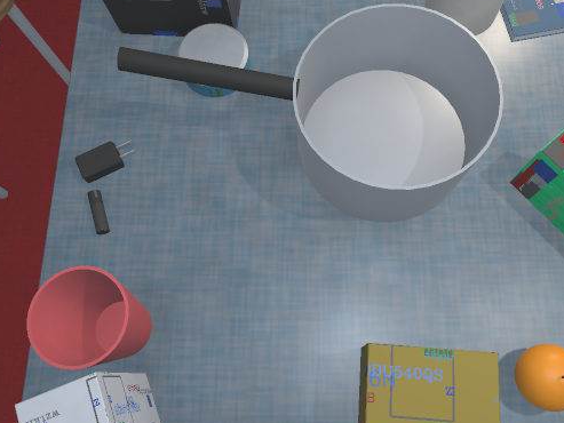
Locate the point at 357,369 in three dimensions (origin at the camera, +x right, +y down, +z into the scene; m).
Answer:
(0.078, 0.163, 0.540)

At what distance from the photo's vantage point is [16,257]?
153.9cm

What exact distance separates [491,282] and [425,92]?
23.5 cm

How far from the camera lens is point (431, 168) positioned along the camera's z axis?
0.597m

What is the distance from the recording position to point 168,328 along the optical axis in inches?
22.24

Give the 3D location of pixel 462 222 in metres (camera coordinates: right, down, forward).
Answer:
(0.200, 0.012, 0.580)

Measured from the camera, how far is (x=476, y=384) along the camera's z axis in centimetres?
45.5

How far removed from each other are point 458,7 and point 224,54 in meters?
0.274

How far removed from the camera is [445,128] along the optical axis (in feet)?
2.005

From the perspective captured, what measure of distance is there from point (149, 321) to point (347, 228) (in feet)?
0.768

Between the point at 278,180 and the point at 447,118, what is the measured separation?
0.691ft

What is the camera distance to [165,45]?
26.46 inches

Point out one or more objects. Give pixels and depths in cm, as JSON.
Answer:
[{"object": "cup", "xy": [86, 319], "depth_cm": 54.8}, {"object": "battery", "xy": [98, 212], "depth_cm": 59.5}, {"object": "box", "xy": [429, 414], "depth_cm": 45.1}]

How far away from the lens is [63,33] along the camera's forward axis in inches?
69.38

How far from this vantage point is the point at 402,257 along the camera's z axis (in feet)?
1.878
